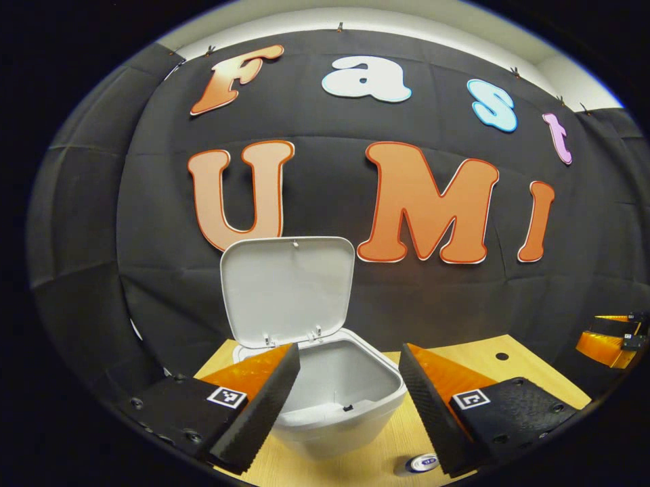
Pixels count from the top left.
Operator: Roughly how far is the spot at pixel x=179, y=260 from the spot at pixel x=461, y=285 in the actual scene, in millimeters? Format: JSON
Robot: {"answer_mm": 849}
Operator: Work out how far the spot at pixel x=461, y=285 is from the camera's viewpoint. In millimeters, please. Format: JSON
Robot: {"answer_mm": 537}
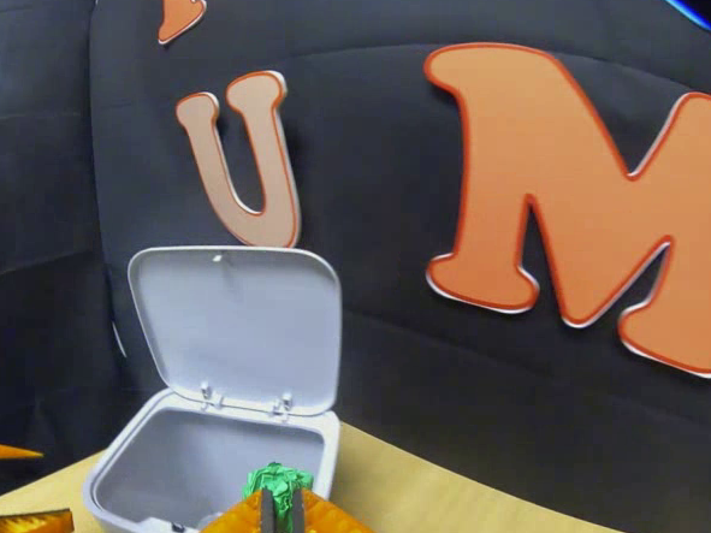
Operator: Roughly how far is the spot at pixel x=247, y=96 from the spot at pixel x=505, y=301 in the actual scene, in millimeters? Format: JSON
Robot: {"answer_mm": 479}
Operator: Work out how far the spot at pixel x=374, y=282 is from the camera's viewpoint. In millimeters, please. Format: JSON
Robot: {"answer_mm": 514}
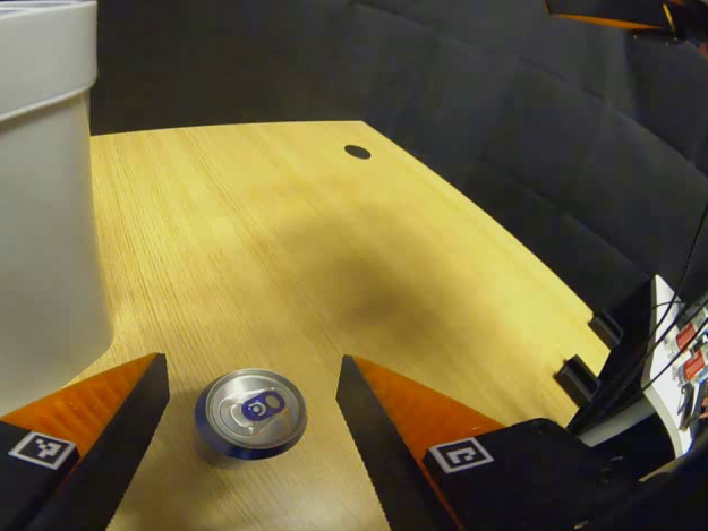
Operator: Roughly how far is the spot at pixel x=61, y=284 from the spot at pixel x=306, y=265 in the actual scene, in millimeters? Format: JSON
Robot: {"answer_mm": 300}
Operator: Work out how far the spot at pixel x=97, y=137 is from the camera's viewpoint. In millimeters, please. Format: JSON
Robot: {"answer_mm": 471}
